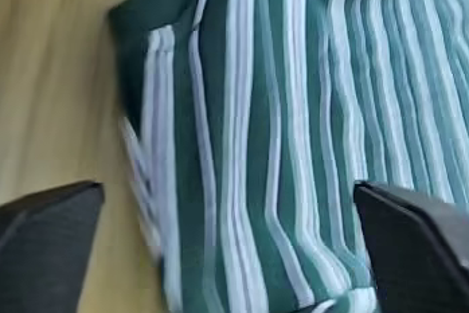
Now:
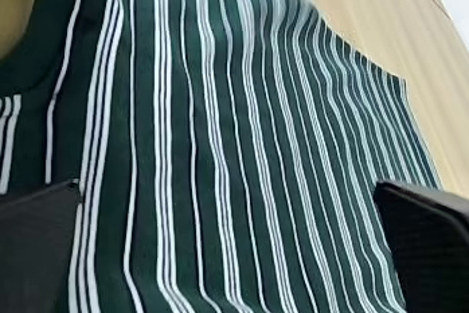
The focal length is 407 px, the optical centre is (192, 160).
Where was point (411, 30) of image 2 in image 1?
out of view
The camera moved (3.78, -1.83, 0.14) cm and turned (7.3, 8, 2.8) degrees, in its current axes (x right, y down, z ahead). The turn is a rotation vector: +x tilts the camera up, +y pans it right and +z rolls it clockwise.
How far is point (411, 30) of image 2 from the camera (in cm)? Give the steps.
In image 1: out of view, so can't triangulate
Depth by eye ≈ 59.8 cm
